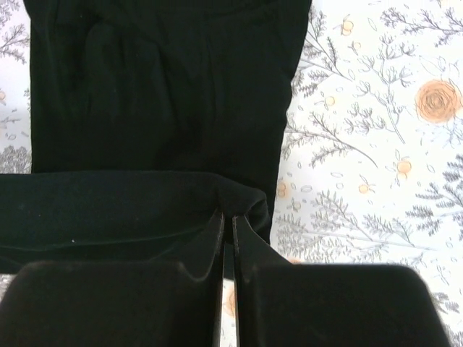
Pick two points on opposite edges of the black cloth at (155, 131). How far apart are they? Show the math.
Physical size ≈ 25.1 cm
Opposite edges: (31, 131), (283, 131)
Size in pixels = 283 - 31 = 252 px
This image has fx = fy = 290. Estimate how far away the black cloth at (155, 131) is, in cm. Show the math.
Distance = focal length · physical size / size in pixels = 290 · 25.1 / 252 = 28.9 cm
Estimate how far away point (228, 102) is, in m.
0.264
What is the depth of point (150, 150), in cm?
27.2
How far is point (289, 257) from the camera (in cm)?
28.4
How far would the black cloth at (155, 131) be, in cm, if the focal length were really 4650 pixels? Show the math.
Distance = focal length · physical size / size in pixels = 4650 · 25.1 / 252 = 463.2 cm
